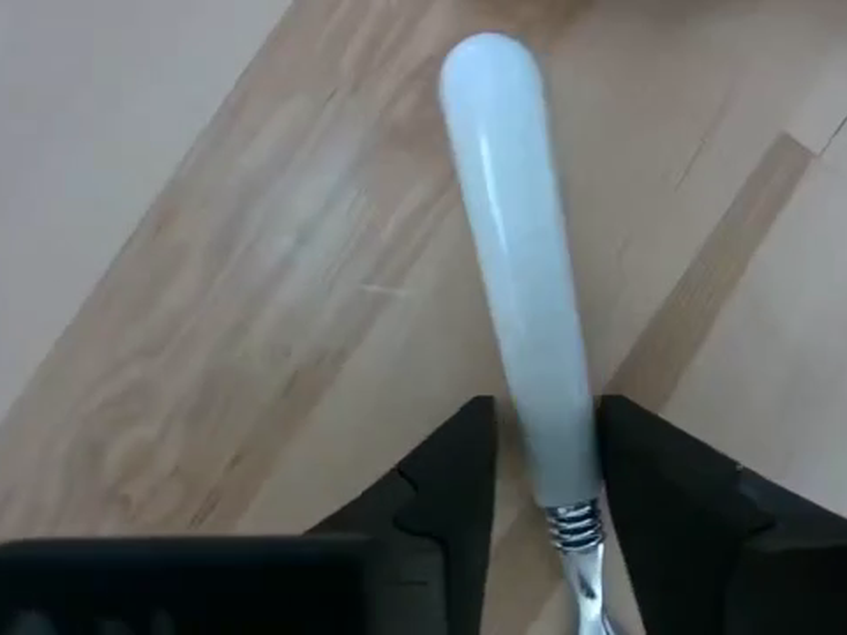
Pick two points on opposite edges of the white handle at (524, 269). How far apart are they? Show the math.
Physical size ≈ 1.5 cm
Edge pixels: (482, 276), (569, 262)
Apparent size = sqrt((569 - 482)^2 + (276 - 262)^2) = 88 px
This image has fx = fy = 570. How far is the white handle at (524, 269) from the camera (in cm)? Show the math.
Depth = focal length * physical size / apparent size = 570 * 1.5 / 88 = 9.7 cm
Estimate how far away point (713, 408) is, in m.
0.106
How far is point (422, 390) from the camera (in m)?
0.104
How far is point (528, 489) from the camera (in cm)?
10.5
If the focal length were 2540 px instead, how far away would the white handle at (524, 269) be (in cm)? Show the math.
Depth = focal length * physical size / apparent size = 2540 * 1.5 / 88 = 43.3 cm
